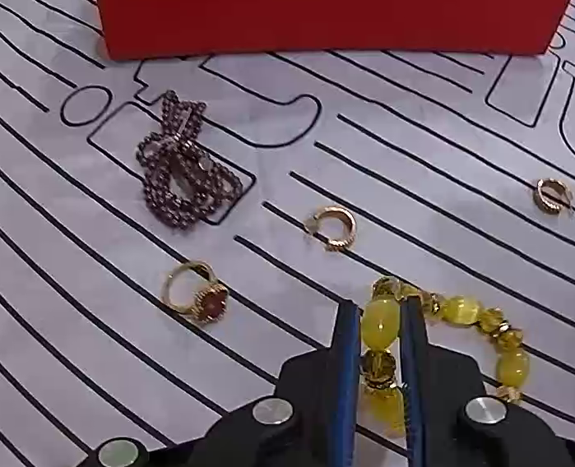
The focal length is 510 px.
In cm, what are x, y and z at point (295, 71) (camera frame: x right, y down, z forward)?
(0.3, -7.7, 23.2)

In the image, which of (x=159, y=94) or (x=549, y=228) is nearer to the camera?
(x=549, y=228)

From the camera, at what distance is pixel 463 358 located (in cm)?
9.2

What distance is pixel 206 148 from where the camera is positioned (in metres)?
0.21

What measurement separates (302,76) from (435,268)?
111 millimetres

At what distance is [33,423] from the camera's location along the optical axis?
5.74 inches

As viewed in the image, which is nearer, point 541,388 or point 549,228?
point 541,388

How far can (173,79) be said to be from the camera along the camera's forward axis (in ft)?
0.75

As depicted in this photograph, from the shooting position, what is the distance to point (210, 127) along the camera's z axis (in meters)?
0.21

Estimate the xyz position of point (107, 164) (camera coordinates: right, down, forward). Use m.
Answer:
(-0.076, -0.027, 0.201)

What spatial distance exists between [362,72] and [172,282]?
0.14 metres

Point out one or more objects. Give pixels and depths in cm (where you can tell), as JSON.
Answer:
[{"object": "striped lilac cloth", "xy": [461, 157], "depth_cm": 20.9}, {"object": "stone ring", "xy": [197, 294]}, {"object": "yellow bead bracelet", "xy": [504, 330]}, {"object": "red tray", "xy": [332, 9], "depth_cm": 21.6}, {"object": "dark bead necklace", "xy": [185, 166]}]

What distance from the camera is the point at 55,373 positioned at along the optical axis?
155mm

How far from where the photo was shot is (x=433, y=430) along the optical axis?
0.247ft

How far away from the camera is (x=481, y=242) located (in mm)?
188

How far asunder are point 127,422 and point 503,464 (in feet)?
0.40

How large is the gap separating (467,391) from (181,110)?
170 millimetres
